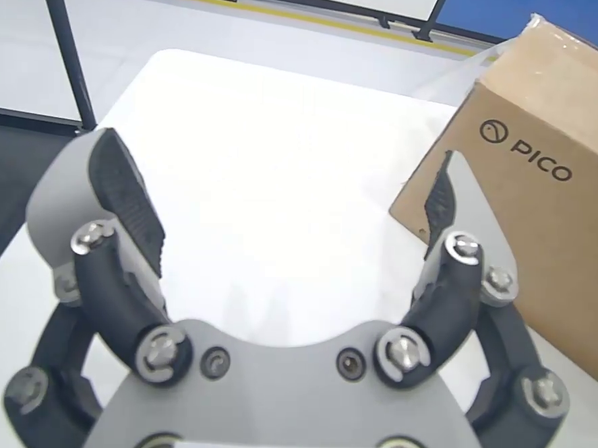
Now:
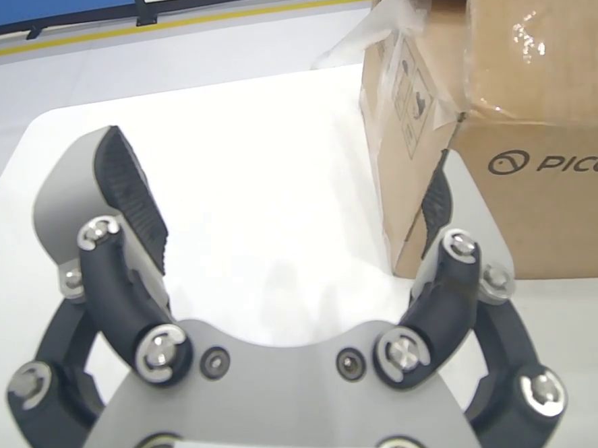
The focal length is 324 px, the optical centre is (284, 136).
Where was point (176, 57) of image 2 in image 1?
[243, 39]
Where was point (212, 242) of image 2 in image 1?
[305, 211]
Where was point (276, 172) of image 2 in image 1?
[366, 173]
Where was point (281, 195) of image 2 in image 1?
[368, 193]
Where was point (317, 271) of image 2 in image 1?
[391, 266]
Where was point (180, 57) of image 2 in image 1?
[247, 40]
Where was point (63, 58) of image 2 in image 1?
[142, 4]
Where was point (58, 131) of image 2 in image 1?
[178, 70]
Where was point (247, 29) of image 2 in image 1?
[316, 36]
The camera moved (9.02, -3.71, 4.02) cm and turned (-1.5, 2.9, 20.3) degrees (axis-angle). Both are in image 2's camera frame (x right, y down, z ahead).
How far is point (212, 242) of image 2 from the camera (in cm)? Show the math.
Match in image 1: (305, 211)
Lens distortion: small
Corrected for the turn = (305, 211) rotated by (1.5, -2.9, -20.3) degrees = (312, 193)
Parallax in x = 312 − 212 = 100 px
Pixels from centre = 312 − 284 = 28 px
Depth = (focal length × move right − pixels from centre × move ahead) ÷ parallax = (324 × 9.02 − 28 × 4.02) ÷ 100 = (2922.48 − 112.56) ÷ 100 = 2809.92 ÷ 100 = 28.1 cm
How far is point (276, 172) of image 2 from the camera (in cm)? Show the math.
Match in image 1: (366, 173)
Lens distortion: small
Corrected for the turn = (366, 173) rotated by (1.5, -2.9, -20.3) degrees = (355, 137)
Parallax in x = 355 − 276 = 79 px
Pixels from centre = 355 − 284 = 71 px
Depth = (focal length × move right − pixels from centre × move ahead) ÷ parallax = (324 × 9.02 − 71 × 4.02) ÷ 79 = (2922.48 − 285.42) ÷ 79 = 2637.06 ÷ 79 = 33.4 cm
